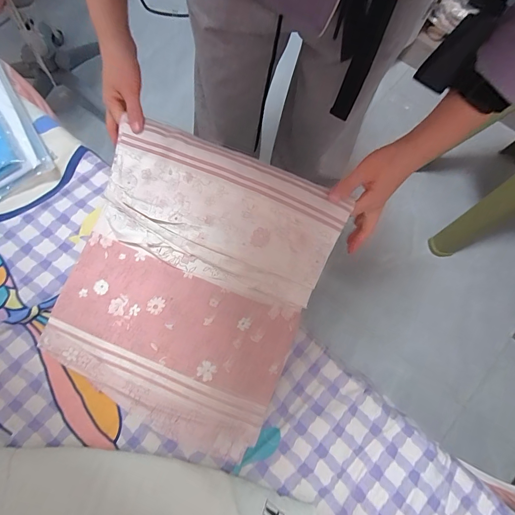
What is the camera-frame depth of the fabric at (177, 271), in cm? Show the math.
Opposite edges: (245, 155), (138, 415)
True size across the view ≈ 39.0 cm
Size in the image = √((245 - 138)² + (415 - 155)²) = 281 px
Focal length ≈ 330 px
Depth = focal length × true size / size in the image = 330 × 39.0 / 281 = 45.8 cm
